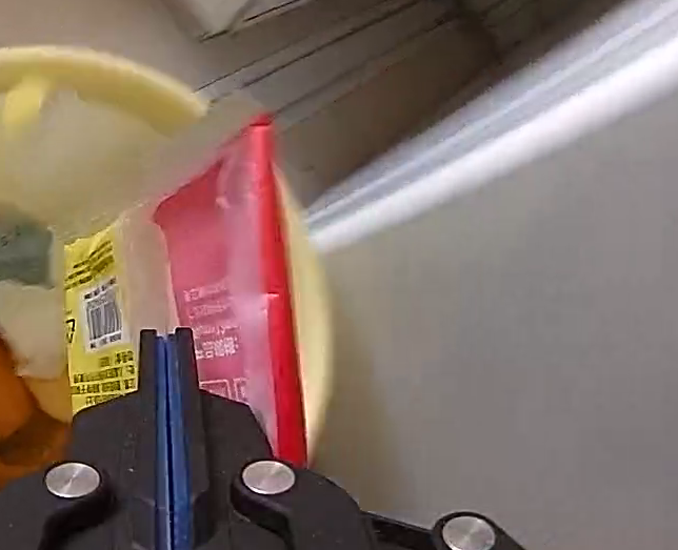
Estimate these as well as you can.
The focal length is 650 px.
> Under 39 centimeters from the camera, the spot at pixel 621,264?
yes
> Say the depth of the spot at pixel 113,164. No need to be exact.
approx. 28 centimeters
> Need the closer of the spot at pixel 124,69 and the spot at pixel 596,466 to the camera.
the spot at pixel 124,69
> Which one is closer up, the spot at pixel 206,479 or the spot at pixel 452,210?
the spot at pixel 206,479
> Range to the spot at pixel 495,299? No need to be exact.
approx. 26 centimeters
